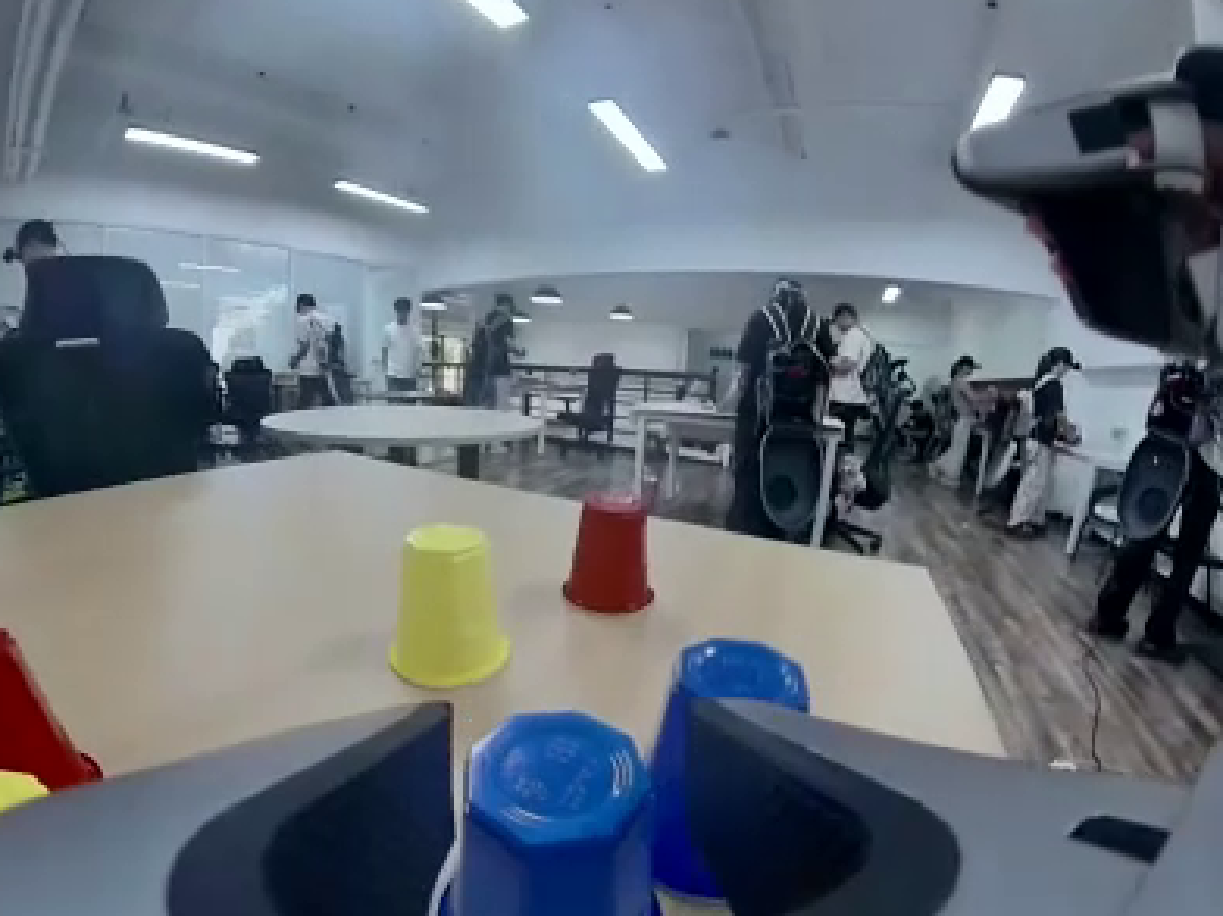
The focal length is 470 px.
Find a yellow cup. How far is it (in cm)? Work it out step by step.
Position in the image: (448, 611)
Endpoints: (398, 608), (495, 608)
Size in pixels = 495 − 398 = 97 px
Actual size ≈ 5.5 cm
Distance from the camera = focal length × actual size ÷ size in pixels = 470 × 5.5 ÷ 97 = 26.6 cm
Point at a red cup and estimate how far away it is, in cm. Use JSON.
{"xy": [608, 554], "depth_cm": 34.1}
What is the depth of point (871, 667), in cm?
27.6
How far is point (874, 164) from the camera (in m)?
3.785
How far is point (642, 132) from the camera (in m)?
3.167
